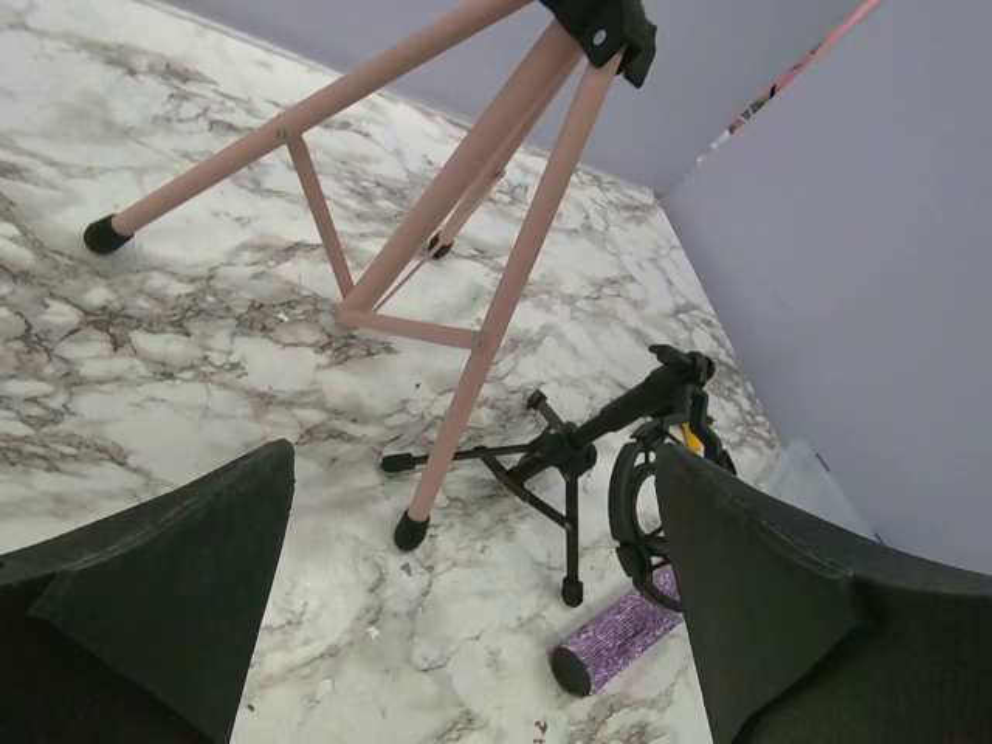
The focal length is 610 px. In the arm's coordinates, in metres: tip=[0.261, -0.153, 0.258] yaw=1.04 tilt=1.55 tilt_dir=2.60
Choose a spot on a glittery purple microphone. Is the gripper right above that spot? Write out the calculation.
Glittery purple microphone: at (611, 642)
Spot straight below the gripper: (206, 663)
Error right in the picture ≈ 0.250 m
Error up in the picture ≈ 0.042 m
Picture right, in the arm's axes = (cos(yaw), sin(yaw)) = (cos(1.04), sin(1.04)) = (0.506, 0.862)
Picture up, in the arm's axes = (-sin(yaw), cos(yaw)) = (-0.862, 0.506)
Move = error right * picture right + error up * picture up = 0.250 * (0.506, 0.862) + 0.042 * (-0.862, 0.506) = (0.090, 0.237) m
New position = tip + move = (0.261, -0.153) + (0.090, 0.237) = (0.351, 0.084) m
Length of the move = sqrt(0.090^2 + 0.237^2) = 0.254 m
Lined up (within 0.02 m)? 0.254 >= 0.02, so no
